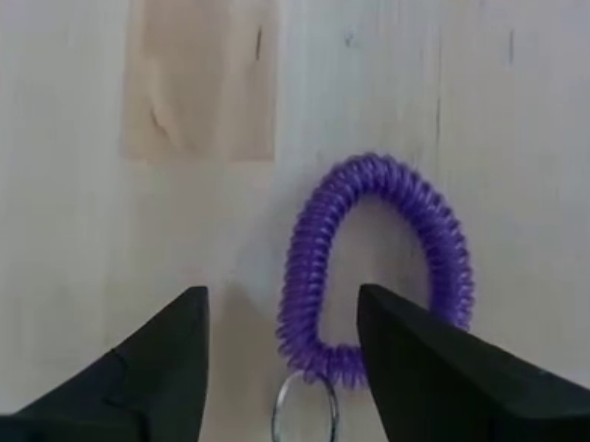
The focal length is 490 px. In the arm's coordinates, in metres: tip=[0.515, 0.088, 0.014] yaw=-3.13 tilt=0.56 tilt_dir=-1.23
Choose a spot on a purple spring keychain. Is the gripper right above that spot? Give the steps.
Purple spring keychain: pixel (371, 254)
Going straight down, the gripper lands at: (298, 312)
Error right in the image ~ 0.018 m
Error up in the image ~ 0.014 m
Image right, in the arm's axes = (cos(yaw), sin(yaw)) = (cos(-3.13), sin(-3.13)) = (-1.000, -0.012)
Image up, in the arm's axes = (-sin(yaw), cos(yaw)) = (0.012, -1.000)
Move = error right * image right + error up * image up = 0.018 * (-1.000, -0.012) + 0.014 * (0.012, -1.000) = (-0.018, -0.014) m
Target = tip + move = (0.515, 0.088) + (-0.018, -0.014) = (0.497, 0.074) m
Length of the move = sqrt((-0.018)**2 + (-0.014)**2) = 0.023 m
Lined up (within 0.02 m)? 0.023 >= 0.02, so no
